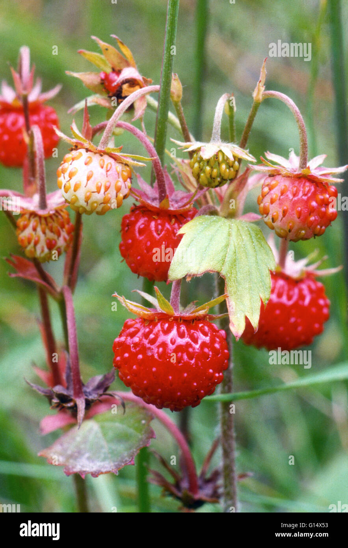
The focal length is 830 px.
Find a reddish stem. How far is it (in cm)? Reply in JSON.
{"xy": [74, 353], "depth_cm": 11.6}
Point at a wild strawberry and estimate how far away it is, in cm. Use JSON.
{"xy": [170, 356], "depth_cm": 10.2}
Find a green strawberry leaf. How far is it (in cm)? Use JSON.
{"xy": [228, 261], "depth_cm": 10.5}
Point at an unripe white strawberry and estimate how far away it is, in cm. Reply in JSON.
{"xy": [93, 181], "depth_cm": 10.0}
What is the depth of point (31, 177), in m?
0.128
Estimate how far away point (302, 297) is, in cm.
13.0
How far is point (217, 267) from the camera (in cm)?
10.4
